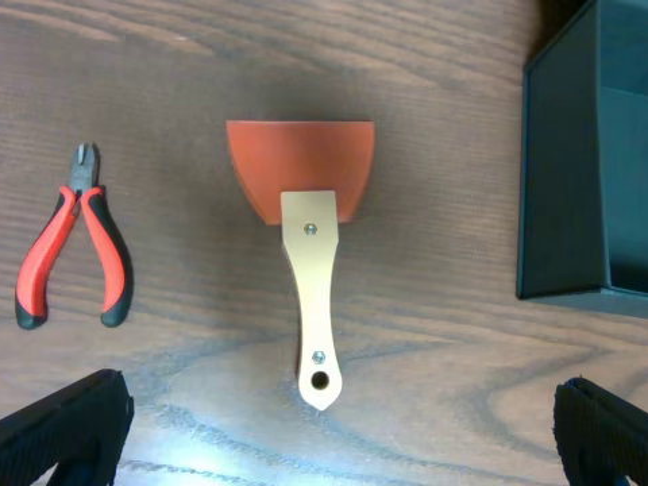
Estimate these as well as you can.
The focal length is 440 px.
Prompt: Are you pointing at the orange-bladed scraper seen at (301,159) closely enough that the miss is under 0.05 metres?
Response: yep

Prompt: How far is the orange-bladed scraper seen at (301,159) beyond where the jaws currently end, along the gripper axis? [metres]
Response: 0.204 metres

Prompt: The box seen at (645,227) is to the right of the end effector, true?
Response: yep

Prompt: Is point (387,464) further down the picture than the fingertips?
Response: yep

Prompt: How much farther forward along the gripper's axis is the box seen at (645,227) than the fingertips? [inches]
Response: 8.8 inches

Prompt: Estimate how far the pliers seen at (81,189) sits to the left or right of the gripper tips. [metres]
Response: left 0.153 metres

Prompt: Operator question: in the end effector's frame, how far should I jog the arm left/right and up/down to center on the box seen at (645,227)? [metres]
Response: right 0.223 metres, down 0.058 metres

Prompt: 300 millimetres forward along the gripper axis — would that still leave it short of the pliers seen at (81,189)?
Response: nope

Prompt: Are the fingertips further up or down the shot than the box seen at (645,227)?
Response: down

